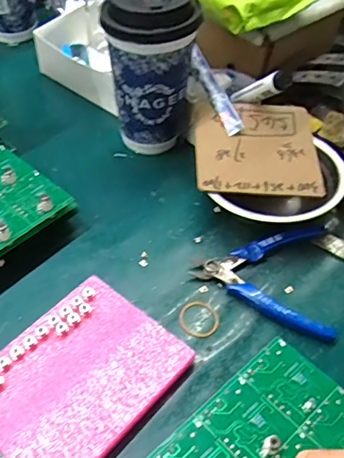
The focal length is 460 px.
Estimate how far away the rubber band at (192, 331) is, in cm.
36.7
